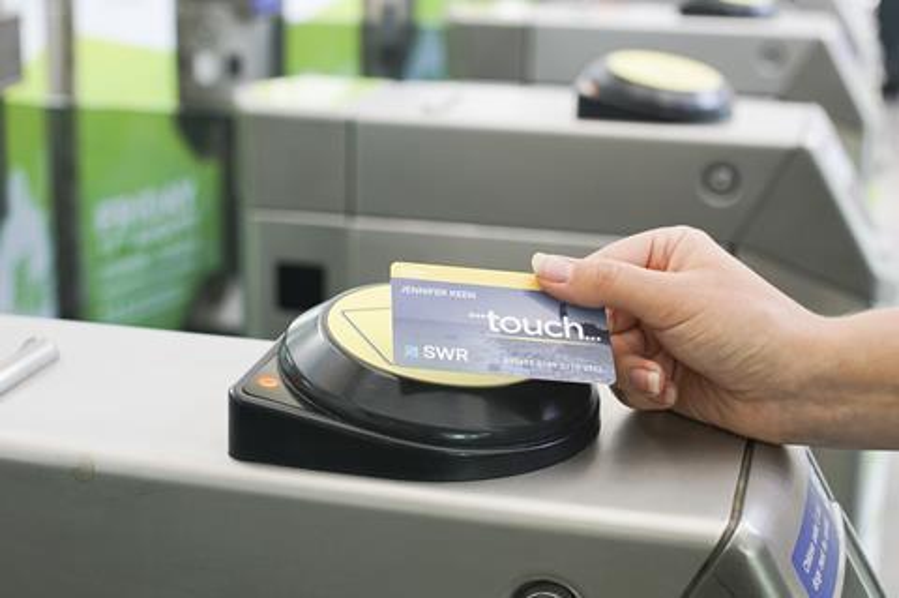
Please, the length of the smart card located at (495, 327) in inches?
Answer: 3.3
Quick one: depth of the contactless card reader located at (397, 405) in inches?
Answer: 30.2
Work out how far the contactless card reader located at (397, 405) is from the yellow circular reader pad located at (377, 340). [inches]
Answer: 1.7
